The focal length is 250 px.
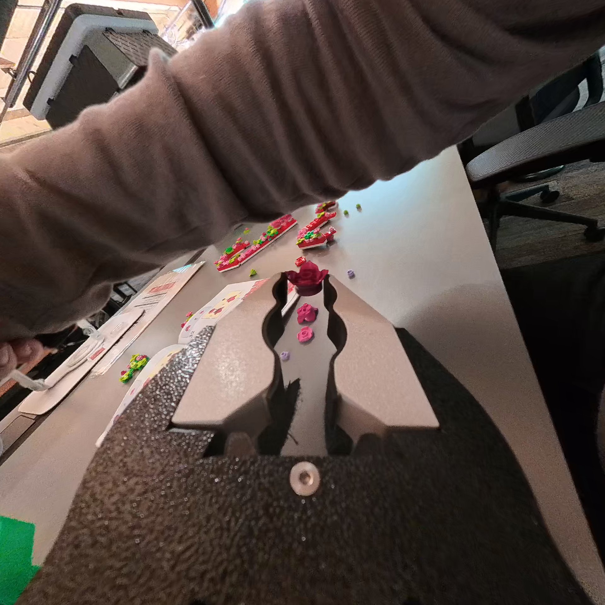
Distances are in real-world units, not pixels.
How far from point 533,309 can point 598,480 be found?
16.1cm

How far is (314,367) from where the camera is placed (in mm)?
203

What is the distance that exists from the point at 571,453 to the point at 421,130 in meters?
0.212

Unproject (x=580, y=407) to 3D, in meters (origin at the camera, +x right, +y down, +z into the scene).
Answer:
(0.201, 0.076, 0.184)

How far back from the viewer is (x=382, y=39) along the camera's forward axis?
10.1 centimetres

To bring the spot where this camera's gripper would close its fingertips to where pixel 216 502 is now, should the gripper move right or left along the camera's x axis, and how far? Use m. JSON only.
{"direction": "left", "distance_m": 0.016}

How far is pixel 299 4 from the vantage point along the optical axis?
10.4 centimetres

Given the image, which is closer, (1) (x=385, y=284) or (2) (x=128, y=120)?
(2) (x=128, y=120)

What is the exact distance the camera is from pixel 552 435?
0.363 feet

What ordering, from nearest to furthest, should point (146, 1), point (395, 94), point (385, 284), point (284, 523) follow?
point (284, 523)
point (395, 94)
point (385, 284)
point (146, 1)

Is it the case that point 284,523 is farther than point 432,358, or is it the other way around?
point 432,358

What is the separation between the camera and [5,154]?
117 millimetres

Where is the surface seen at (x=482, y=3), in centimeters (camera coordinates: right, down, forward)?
(6.4, -10.6, 9.0)

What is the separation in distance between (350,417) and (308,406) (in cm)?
11.8

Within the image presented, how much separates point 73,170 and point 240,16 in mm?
100

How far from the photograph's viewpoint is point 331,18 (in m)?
0.102

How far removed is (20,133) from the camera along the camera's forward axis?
4578 millimetres

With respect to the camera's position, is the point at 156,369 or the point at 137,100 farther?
the point at 156,369

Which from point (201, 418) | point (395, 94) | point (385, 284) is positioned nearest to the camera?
point (201, 418)

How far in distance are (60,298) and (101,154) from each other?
78 mm

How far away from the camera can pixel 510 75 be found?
4.30 inches

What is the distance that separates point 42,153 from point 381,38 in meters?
0.153

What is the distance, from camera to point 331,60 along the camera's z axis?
4.21 inches

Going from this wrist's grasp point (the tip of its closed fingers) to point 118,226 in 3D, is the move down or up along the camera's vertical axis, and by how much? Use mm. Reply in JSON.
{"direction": "up", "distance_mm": 23}

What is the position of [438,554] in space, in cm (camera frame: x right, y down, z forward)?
(2.2, 4.1, 4.1)

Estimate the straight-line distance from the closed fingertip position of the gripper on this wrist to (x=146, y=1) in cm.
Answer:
651.7

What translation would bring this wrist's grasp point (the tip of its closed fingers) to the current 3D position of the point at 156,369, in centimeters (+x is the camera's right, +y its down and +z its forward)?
(-16.7, 9.2, 13.9)
